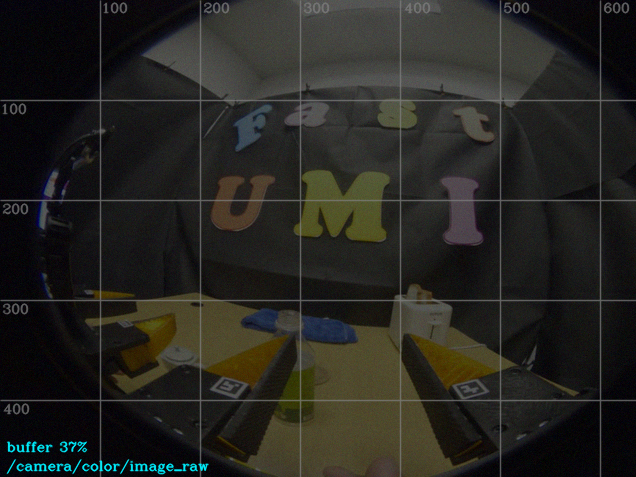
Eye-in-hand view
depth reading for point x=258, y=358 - 105 millimeters
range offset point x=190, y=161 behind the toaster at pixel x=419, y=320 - 700 millimeters
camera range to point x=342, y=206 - 825 millimeters
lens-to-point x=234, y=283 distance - 881 millimeters
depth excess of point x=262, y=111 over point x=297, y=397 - 988 millimeters
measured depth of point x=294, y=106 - 1089 millimeters
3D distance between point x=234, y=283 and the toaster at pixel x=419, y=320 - 767 millimeters
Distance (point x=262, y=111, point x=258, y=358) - 1535 millimeters
